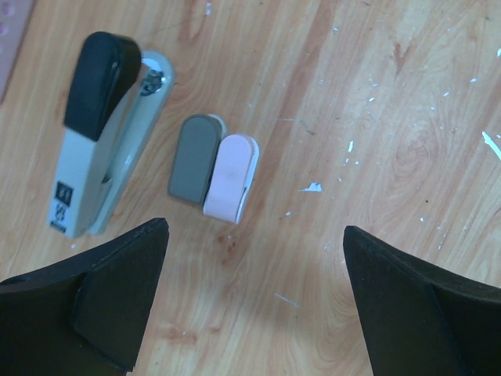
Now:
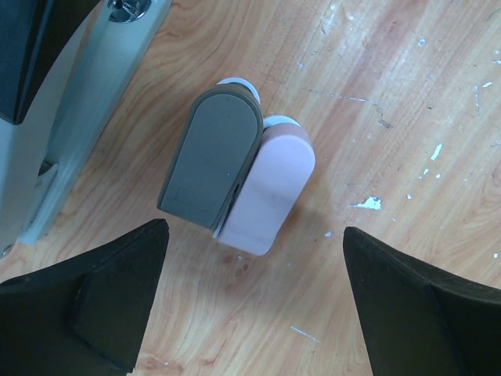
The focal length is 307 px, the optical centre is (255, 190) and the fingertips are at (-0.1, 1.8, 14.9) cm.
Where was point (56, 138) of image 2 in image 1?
[112, 166]
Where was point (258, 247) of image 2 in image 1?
[230, 213]
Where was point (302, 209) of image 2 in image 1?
[267, 196]
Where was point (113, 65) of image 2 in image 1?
[142, 120]
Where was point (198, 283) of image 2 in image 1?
[202, 260]
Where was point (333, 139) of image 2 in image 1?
[278, 146]
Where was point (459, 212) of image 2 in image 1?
[380, 187]
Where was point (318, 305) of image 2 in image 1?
[293, 273]
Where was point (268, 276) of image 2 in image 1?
[251, 250]
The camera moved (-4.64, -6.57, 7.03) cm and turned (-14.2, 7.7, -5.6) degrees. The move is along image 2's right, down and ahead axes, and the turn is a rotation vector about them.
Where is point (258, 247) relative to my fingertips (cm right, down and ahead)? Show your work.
Match in image 1: (230, 213)
Lens distortion: small
Corrected for the turn = (230, 213) rotated by (14.2, -7.7, 5.6) degrees = (189, 131)
Shift in y = 131 − 247 = -116 px
Pixels from centre = 131 − 190 = -59 px
Depth = (focal length × move down − pixels from centre × move ahead) / shift = (307 × (-6.57) − (-59) × 7.03) / (-116) = (-2016.99 − (-414.77)) / (-116) = -1602.22 / (-116) = 13.8 cm
Right of the camera = (x − centre x) × depth / focal length = (258 − 255) × 13.8 / 307 = 0.1 cm
Down from the camera = (y − centre y) × depth / focal length = (247 − 190) × 13.8 / 307 = 2.6 cm
From the fingertips = (right, down, depth) − fingertips = (0.1, 2.6, 13.8) − (-0.1, 1.8, 14.9) = (0.2, 0.8, -1.1) cm
Would the fingertips close on that exact spot? yes
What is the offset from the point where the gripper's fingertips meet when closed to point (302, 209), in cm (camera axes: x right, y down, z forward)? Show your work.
Match in image 1: (267, 196)
Lens distortion: small
Corrected for the turn = (267, 196) rotated by (14.2, -7.7, 5.6) degrees = (228, 118)
Shift in y = 118 − 209 = -91 px
Pixels from centre = 118 − 190 = -72 px
Depth = (focal length × move down − pixels from centre × move ahead) / shift = (307 × (-6.57) − (-72) × 7.03) / (-91) = (-2016.99 − (-506.16)) / (-91) = -1510.83 / (-91) = 16.6 cm
Right of the camera = (x − centre x) × depth / focal length = (302 − 255) × 16.6 / 307 = 2.5 cm
Down from the camera = (y − centre y) × depth / focal length = (209 − 190) × 16.6 / 307 = 1.0 cm
From the fingertips = (right, down, depth) − fingertips = (2.5, 1.0, 16.6) − (-0.1, 1.8, 14.9) = (2.6, -0.8, 1.7) cm
Would the fingertips close on that exact spot? no
